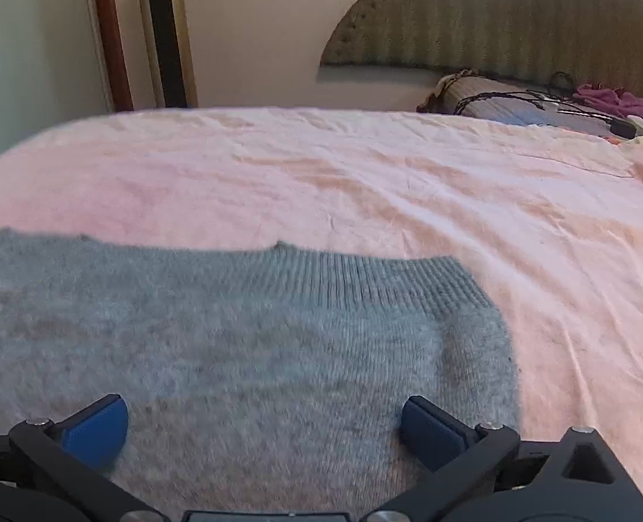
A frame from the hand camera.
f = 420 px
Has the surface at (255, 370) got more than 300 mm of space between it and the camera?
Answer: no
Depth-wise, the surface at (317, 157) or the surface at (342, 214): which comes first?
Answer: The surface at (342, 214) is nearer the lens.
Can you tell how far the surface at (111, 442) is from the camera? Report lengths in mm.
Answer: Roughly 101 mm from the viewpoint.
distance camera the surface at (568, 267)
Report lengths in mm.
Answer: About 249 mm.
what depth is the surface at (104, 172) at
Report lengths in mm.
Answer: Estimated at 417 mm.
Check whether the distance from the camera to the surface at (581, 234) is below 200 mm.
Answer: no
